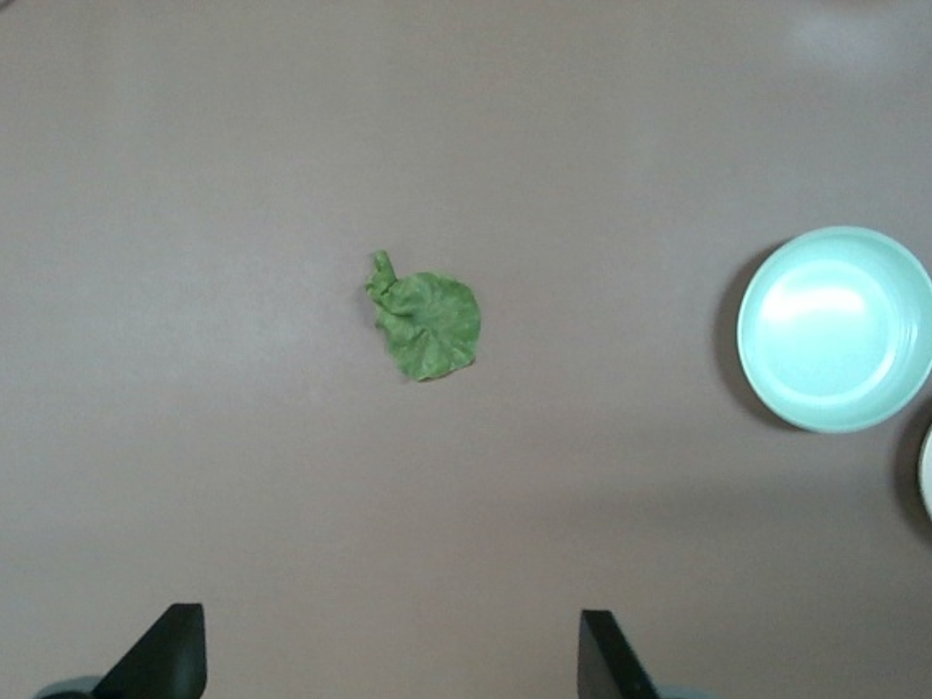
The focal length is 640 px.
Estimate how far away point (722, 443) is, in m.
0.658
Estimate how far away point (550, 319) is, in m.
0.653
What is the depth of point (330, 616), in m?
0.679
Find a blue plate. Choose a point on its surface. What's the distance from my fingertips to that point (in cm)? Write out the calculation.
Where the fingertips would meet: pixel (393, 641), depth: about 16.4 cm
Blue plate: pixel (839, 319), depth: about 63.9 cm
Ahead = object depth - fingertip depth = 63.9 - 16.4 = 47.5 cm
Right of the fingertips: about 42.1 cm
Down from the fingertips: about -14.5 cm
Straight-line distance = sqrt(ahead^2 + right^2 + down^2) = sqrt(47.5^2 + 42.1^2 + (-14.5)^2) = 65.1 cm
